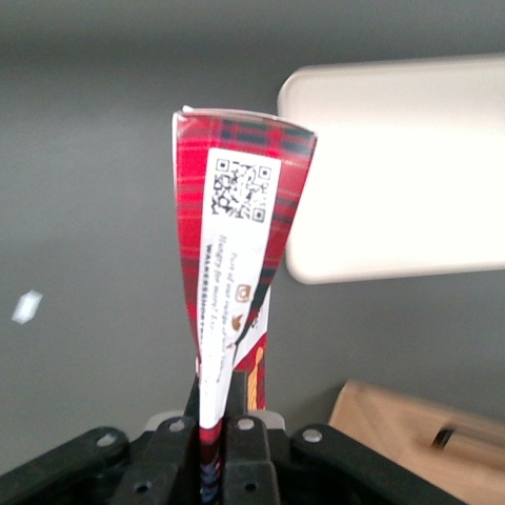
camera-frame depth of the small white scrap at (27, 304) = 0.54 meters
